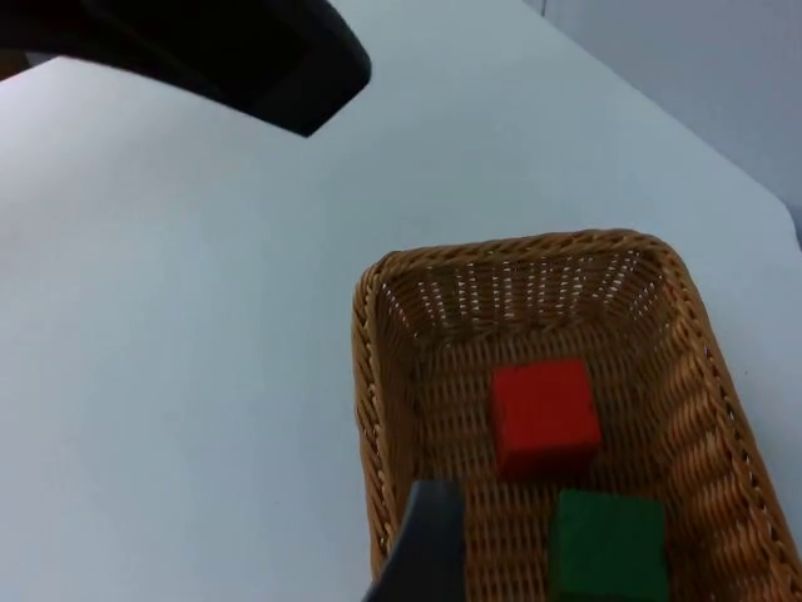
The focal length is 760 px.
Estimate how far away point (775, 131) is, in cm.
52.0
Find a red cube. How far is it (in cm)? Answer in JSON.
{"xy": [543, 417], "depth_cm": 39.5}
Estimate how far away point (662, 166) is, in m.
0.568
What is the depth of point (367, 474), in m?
0.383
